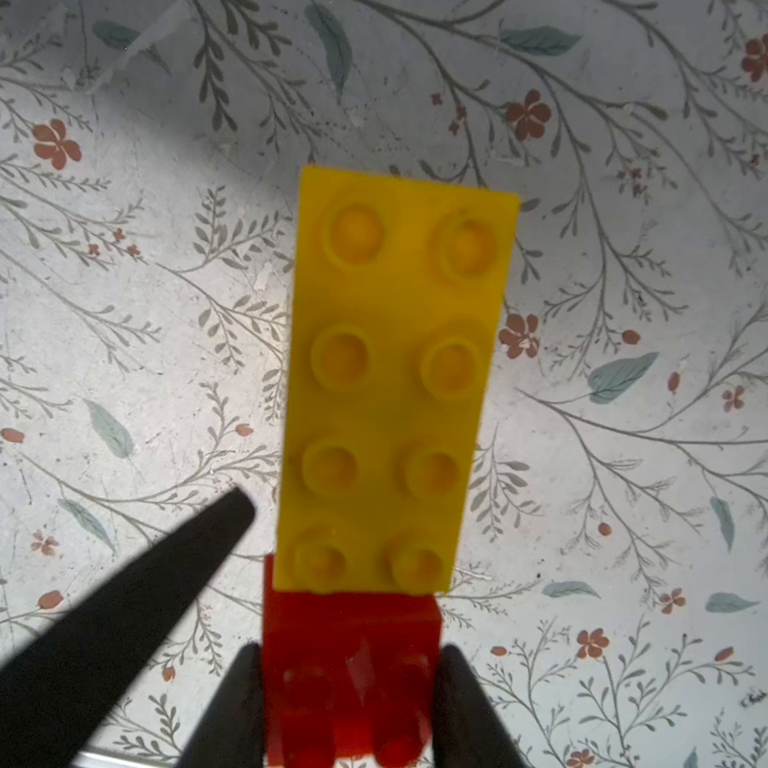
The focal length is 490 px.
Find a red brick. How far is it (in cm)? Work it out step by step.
Location: (352, 630)
Edges: (262, 668), (433, 675)
Size in the image = √((433 − 262)² + (675 − 668)²) = 171 px
Real size ≈ 3.0 cm
Distance from the camera = focal length × real size / size in the image = 490 × 3.0 / 171 = 8.6 cm
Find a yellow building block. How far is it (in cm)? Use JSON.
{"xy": [396, 376], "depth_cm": 7.6}
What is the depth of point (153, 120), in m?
0.162
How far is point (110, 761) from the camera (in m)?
0.237
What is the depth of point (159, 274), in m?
0.176
